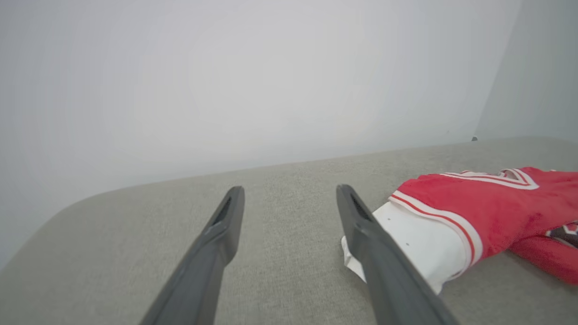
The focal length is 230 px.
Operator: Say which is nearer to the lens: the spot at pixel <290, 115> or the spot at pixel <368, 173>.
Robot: spot at pixel <368, 173>
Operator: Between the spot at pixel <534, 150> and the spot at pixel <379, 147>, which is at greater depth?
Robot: spot at pixel <379, 147>
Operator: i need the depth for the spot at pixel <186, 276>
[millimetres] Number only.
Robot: 65
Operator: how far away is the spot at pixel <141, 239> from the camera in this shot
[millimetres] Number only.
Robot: 287
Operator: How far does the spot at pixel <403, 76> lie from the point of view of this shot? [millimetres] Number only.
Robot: 542
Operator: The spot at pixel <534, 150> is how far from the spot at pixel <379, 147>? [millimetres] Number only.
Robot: 307
